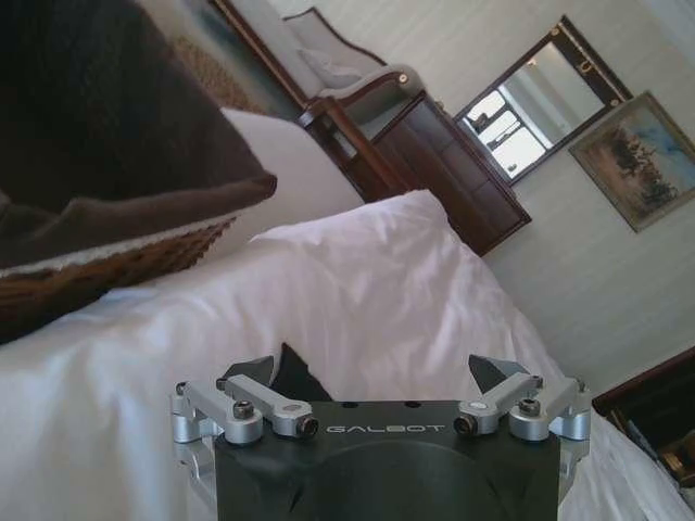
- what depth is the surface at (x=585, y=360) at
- About 3.38m
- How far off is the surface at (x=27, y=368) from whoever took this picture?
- About 0.19m
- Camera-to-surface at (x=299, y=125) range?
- About 1.65m
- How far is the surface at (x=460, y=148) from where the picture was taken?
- About 2.86m
